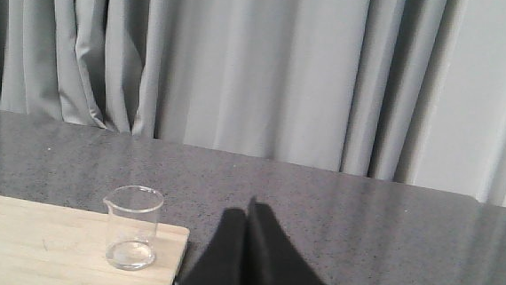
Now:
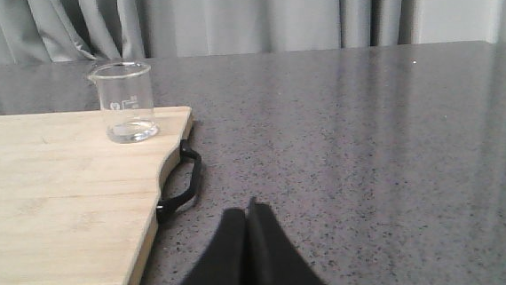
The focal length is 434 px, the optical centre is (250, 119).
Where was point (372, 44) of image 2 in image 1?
[369, 175]
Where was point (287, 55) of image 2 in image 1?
[288, 168]
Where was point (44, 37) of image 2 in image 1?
[62, 97]
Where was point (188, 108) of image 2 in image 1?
[187, 231]
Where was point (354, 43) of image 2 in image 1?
[352, 169]
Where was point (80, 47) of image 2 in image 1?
[94, 115]
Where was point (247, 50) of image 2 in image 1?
[251, 152]
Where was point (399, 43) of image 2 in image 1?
[394, 179]
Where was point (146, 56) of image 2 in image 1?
[154, 136]
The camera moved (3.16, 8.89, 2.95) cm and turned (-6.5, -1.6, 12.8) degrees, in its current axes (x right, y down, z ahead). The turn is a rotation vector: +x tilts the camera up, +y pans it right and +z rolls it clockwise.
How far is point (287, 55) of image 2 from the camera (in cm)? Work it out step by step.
Match in image 1: (288, 168)
Lens distortion: small
Without the rotation = (288, 168) rotated by (6.5, 1.6, -12.8) degrees = (304, 108)
Shift in y = 108 - 55 = 53 px
Pixels from centre = 108 - 119 = -11 px
Depth = (focal length * move down - pixels from centre * move ahead) / shift = (434 * 8.89 - (-11) * 2.95) / 53 = (3858.26 - (-32.45)) / 53 = 3890.71 / 53 = 73.4 cm
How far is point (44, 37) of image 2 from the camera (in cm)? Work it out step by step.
Match in image 1: (62, 97)
Lens distortion: small
Without the rotation = (62, 97) rotated by (6.5, 1.6, -12.8) degrees = (69, 89)
Shift in y = 89 - 37 = 52 px
Pixels from centre = 89 - 119 = -30 px
Depth = (focal length * move down - pixels from centre * move ahead) / shift = (434 * 8.89 - (-30) * 2.95) / 52 = (3858.26 - (-88.5)) / 52 = 3946.76 / 52 = 75.9 cm
